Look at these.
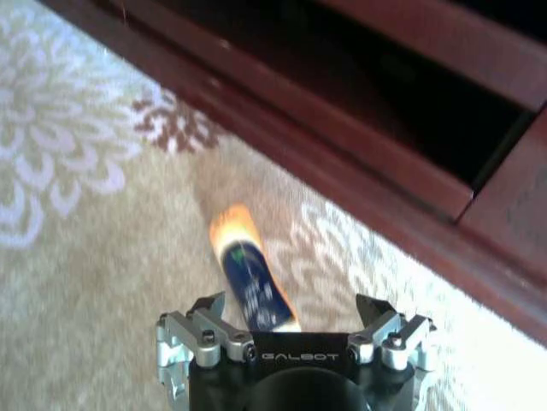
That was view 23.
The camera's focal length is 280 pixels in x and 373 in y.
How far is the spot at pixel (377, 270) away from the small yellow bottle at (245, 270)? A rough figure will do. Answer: 23 centimeters
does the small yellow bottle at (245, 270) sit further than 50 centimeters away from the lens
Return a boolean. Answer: false
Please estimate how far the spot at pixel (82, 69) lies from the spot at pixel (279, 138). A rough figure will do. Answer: 44 centimeters
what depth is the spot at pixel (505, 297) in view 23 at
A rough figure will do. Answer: 43 centimeters
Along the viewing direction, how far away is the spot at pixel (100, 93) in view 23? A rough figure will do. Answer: 56 centimeters
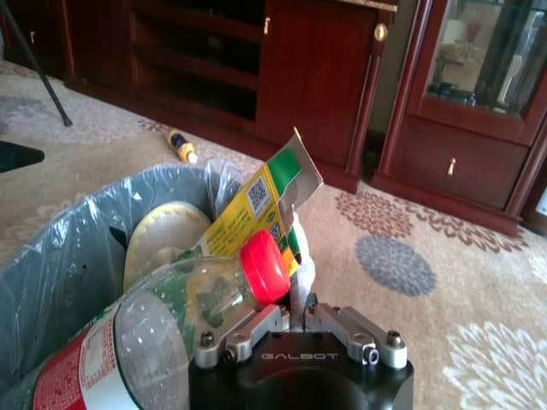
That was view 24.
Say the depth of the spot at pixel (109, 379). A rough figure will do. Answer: 14 centimeters
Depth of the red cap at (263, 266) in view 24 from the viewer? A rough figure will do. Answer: 16 centimeters
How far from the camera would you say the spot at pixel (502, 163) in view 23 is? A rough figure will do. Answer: 38 centimeters
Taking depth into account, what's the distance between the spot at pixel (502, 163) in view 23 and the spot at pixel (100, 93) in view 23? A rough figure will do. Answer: 70 centimeters
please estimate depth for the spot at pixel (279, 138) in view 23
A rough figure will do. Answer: 52 centimeters
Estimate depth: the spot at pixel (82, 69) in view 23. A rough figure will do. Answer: 58 centimeters
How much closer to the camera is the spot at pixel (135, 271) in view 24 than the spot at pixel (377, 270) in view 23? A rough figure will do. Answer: 20 centimeters
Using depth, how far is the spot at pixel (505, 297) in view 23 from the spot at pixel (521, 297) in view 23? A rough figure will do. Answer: 2 centimeters
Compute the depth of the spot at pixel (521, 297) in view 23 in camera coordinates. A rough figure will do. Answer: 42 centimeters
